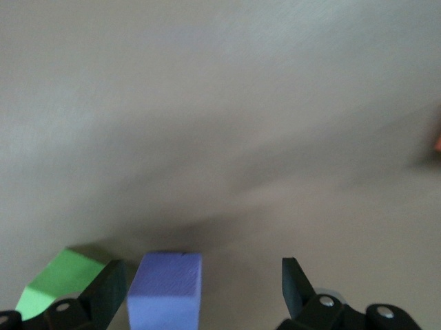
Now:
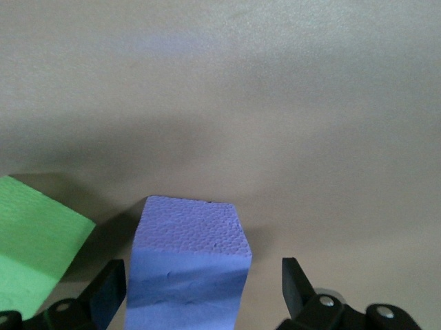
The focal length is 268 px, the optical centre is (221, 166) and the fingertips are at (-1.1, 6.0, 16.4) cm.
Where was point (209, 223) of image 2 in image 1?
[177, 273]
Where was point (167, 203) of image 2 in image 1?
[154, 258]
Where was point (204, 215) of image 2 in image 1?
[176, 266]
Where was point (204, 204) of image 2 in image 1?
[179, 256]
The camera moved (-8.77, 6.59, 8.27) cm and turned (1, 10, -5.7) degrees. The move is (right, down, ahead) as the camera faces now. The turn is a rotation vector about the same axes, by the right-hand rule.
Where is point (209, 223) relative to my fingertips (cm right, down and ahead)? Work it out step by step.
In image 1: (177, 273)
Lens distortion: small
Without the rotation = (177, 273) rotated by (-1, -10, 5.7) degrees = (115, 276)
Shift in x = 115 - 209 = -94 px
Pixels from centre = 115 - 221 = -106 px
Depth = (focal length · move right - pixels from centre · move ahead) / shift = (268 · (-8.77) - (-106) · 8.27) / (-94) = (-2350.36 - (-876.62)) / (-94) = -1473.74 / (-94) = 15.7 cm
Right of the camera = (x - centre x) · depth / focal length = (209 - 221) · 15.7 / 268 = -0.7 cm
Down from the camera = (y - centre y) · depth / focal length = (223 - 166) · 15.7 / 268 = 3.3 cm
From the fingertips = (right, down, depth) - fingertips = (-0.7, 3.3, 15.7) - (-1.1, 6.0, 16.4) = (0.4, -2.7, -0.7) cm
Between the fingers? no
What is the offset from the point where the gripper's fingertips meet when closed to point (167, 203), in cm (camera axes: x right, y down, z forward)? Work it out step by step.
In image 1: (154, 258)
Lens distortion: small
Without the rotation = (154, 258) rotated by (-1, -10, 5.7) degrees = (91, 259)
Shift in x = 91 - 167 = -76 px
Pixels from centre = 91 - 221 = -130 px
Depth = (focal length · move right - pixels from centre · move ahead) / shift = (268 · (-8.77) - (-130) · 8.27) / (-76) = (-2350.36 - (-1075.1)) / (-76) = -1275.26 / (-76) = 16.8 cm
Right of the camera = (x - centre x) · depth / focal length = (167 - 221) · 16.8 / 268 = -3.4 cm
Down from the camera = (y - centre y) · depth / focal length = (203 - 166) · 16.8 / 268 = 2.3 cm
From the fingertips = (right, down, depth) - fingertips = (-3.4, 2.3, 16.8) - (-1.1, 6.0, 16.4) = (-2.3, -3.7, 0.4) cm
Between the fingers? no
